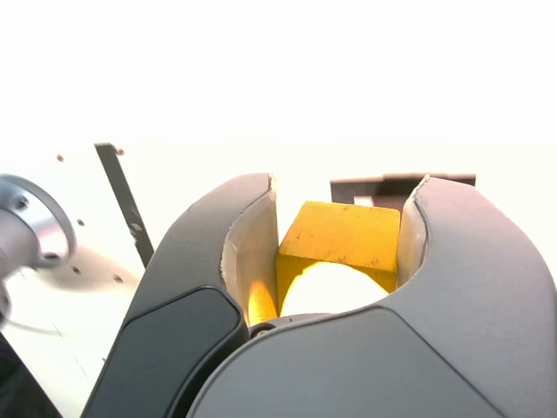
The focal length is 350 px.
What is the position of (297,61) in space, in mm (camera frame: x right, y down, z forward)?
(12, -93, 220)

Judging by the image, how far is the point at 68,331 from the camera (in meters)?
0.437

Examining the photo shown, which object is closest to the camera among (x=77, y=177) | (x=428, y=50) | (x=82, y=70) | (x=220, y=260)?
(x=220, y=260)

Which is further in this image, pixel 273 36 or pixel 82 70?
pixel 82 70

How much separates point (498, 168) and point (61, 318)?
0.488 m

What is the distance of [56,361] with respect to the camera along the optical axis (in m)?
0.484

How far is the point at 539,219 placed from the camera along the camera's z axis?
0.233 metres

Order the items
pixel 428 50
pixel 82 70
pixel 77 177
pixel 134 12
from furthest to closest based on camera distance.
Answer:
1. pixel 77 177
2. pixel 82 70
3. pixel 134 12
4. pixel 428 50

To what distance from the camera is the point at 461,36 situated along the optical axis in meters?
0.193

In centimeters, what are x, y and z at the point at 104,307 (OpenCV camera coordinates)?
(-20.0, 11.4, 39.6)

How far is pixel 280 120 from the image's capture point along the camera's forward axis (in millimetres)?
241

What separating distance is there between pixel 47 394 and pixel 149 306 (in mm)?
639

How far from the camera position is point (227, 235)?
8.6 centimetres

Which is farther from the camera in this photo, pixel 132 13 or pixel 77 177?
pixel 77 177

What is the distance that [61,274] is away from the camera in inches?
15.11

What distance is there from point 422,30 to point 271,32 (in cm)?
8.9

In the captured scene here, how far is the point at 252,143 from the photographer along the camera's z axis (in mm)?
254

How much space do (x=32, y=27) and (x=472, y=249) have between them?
12.42 inches

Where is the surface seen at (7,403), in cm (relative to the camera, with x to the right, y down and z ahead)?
(-43.6, 31.2, 55.3)

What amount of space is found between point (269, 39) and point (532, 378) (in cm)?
21.6

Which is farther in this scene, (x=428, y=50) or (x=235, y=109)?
(x=235, y=109)

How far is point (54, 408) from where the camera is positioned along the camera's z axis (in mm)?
565

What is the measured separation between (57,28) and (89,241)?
0.634 ft
